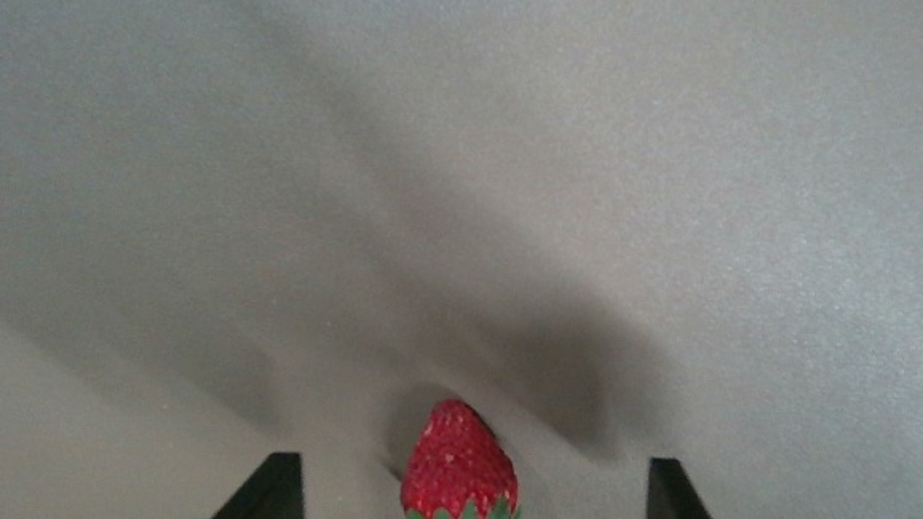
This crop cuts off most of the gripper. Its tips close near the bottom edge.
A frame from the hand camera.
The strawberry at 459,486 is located 2 cm from the end effector's fingertips.
